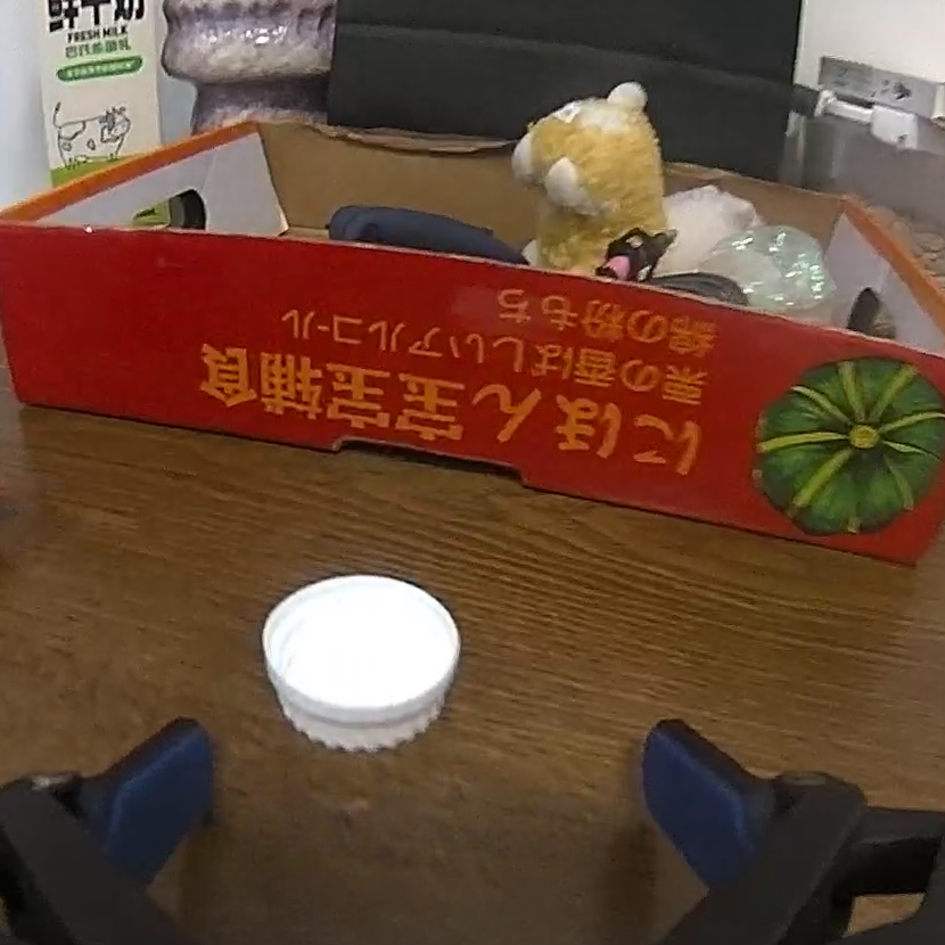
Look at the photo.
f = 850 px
The arm sets a ruler down so it separates the white bottle cap at (x=362, y=676) from the yellow plush toy. Which side of the ruler is the yellow plush toy on in the image, right or left?
Options: left | right
=> right
Which way do you tap the yellow plush toy, left or right in this view, to close the gap between it and the white bottle cap at (x=362, y=676)?
Options: left | right
=> left
Of the white bottle cap at (x=362, y=676) and the yellow plush toy, is the yellow plush toy the one that isn't nearer the camera?
Options: no | yes
=> yes
Suppose a cable pulls the white bottle cap at (x=362, y=676) and the yellow plush toy toward the lens at the same speed. Does the white bottle cap at (x=362, y=676) arrive first?
Options: yes | no
=> yes
If a loop walks image rows from top to bottom, which of the white bottle cap at (x=362, y=676) or the yellow plush toy does it hit last?
Options: the yellow plush toy | the white bottle cap
=> the white bottle cap
When handing tools across in bottom-to-top image order, which of the white bottle cap at (x=362, y=676) or the yellow plush toy passes over first?
Options: the white bottle cap | the yellow plush toy
=> the white bottle cap
